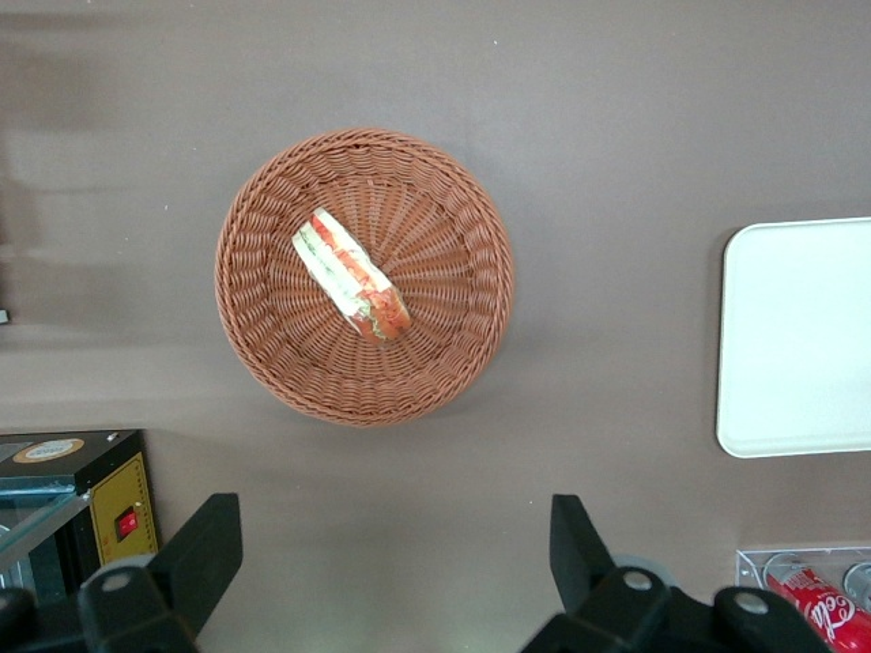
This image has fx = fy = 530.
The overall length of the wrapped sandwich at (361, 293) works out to 14.5 cm.
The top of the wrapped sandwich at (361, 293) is 12.6 cm above the table.
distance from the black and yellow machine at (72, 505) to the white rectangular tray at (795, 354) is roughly 75.5 cm
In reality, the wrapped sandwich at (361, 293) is 4.8 cm wide.
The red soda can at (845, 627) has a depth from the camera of 54.5 cm.
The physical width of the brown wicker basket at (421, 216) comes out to 28.8 cm.
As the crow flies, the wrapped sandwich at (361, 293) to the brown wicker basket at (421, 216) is 13.6 cm.
